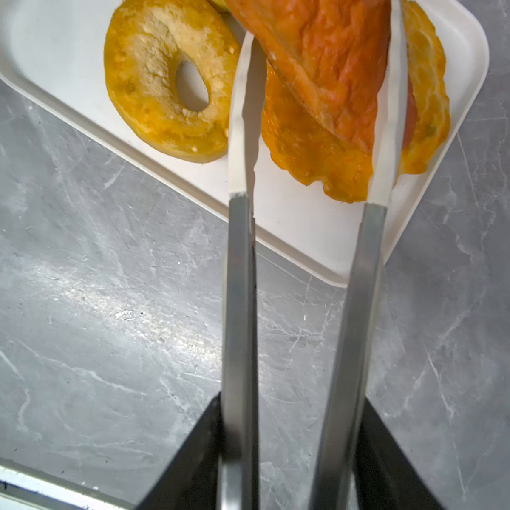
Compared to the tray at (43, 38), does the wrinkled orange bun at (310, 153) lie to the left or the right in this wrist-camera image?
right
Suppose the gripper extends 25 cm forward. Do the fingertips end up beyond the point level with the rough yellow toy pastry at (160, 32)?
yes
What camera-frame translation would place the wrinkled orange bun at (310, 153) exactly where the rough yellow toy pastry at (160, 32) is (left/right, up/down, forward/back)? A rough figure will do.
left 9 cm / up 6 cm / back 1 cm
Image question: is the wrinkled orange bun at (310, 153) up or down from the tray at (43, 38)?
down
